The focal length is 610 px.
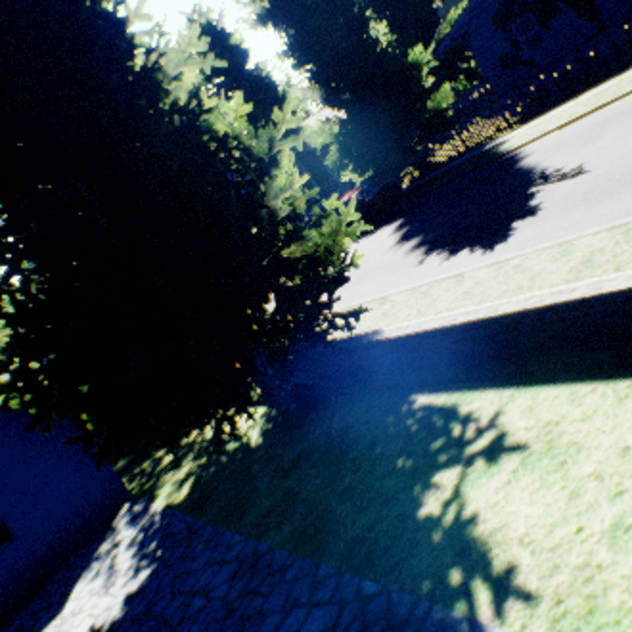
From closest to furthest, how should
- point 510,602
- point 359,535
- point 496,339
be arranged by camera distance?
1. point 510,602
2. point 359,535
3. point 496,339

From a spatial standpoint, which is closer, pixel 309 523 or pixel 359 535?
pixel 359 535

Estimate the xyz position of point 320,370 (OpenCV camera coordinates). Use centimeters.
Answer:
(14, 98, 1206)

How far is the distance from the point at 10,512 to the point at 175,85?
374 inches

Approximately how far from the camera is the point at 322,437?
33.7 ft

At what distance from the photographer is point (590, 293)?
6.47 metres

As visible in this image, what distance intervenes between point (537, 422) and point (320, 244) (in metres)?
5.29

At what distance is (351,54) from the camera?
2643 cm

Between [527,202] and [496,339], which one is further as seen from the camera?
[527,202]

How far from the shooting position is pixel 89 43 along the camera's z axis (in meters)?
9.70

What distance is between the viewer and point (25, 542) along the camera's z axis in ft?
45.5

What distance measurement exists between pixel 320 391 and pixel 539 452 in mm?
5987

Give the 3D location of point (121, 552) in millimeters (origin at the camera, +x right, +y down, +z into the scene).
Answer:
(-3480, 4210, 12018)

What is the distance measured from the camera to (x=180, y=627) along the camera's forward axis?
27.0ft

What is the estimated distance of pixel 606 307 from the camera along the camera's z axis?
647cm

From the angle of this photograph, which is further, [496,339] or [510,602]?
[496,339]

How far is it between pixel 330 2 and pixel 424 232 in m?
13.6

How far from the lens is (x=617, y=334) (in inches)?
260

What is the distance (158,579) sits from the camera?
32.6 ft

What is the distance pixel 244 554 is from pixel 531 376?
4501 millimetres

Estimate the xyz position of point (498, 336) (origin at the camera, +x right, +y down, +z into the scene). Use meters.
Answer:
(2.42, 0.23, 7.96)

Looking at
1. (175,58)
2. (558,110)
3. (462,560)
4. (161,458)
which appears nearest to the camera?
(462,560)

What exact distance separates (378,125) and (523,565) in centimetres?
2472
